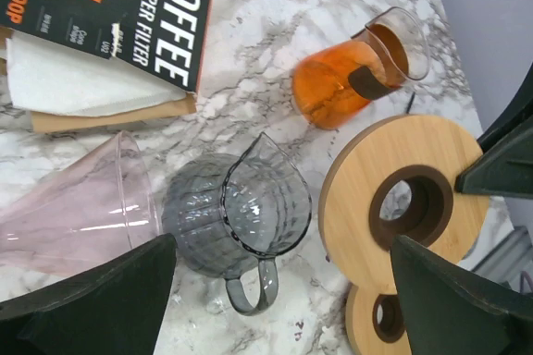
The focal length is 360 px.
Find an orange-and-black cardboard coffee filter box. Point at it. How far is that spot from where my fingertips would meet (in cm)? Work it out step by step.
Where the fingertips would meet: pixel (282, 243), depth ~ 14.9 cm
Orange-and-black cardboard coffee filter box: pixel (144, 19), depth ~ 26.9 cm
Ahead = object depth - fingertip depth = 26.9 - 14.9 = 12.0 cm
Right of the fingertips ~ -10.9 cm
Down from the fingertips ~ -15.2 cm
Total distance = sqrt(ahead**2 + right**2 + down**2) = sqrt(12.0**2 + (-10.9)**2 + (-15.2)**2) = 22.2 cm
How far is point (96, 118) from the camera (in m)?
0.263
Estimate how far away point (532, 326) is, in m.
0.060
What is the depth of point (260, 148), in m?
0.270
